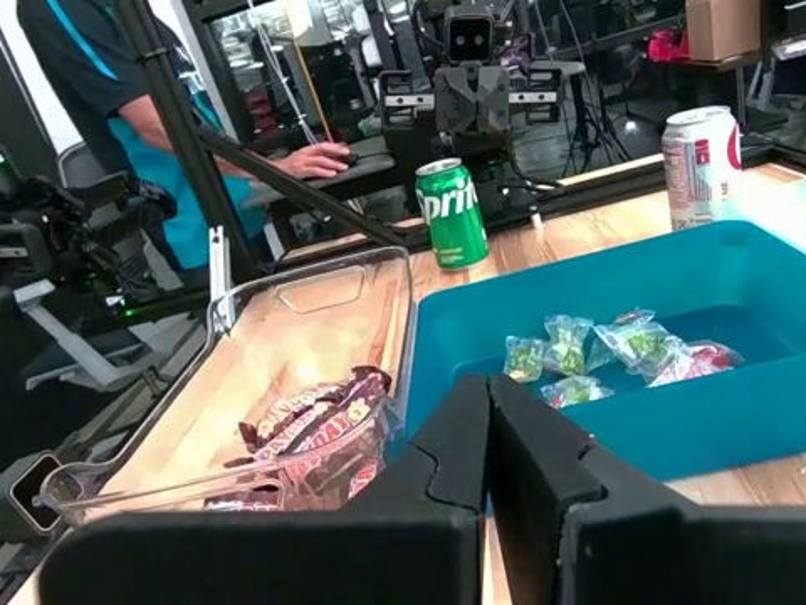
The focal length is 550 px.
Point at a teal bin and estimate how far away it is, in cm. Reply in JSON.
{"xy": [736, 291], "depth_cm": 42.1}
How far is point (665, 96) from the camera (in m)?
3.524
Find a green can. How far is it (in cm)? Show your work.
Pixel: (449, 204)
Edges: (437, 162), (468, 265)
Apparent span = sqrt((468 - 437)**2 + (265 - 162)**2) = 108 px
True span ~ 12.3 cm
Depth = focal length * true span / apparent span = 550 * 12.3 / 108 = 62.6 cm
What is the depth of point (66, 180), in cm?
155.7
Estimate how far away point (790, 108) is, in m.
3.166
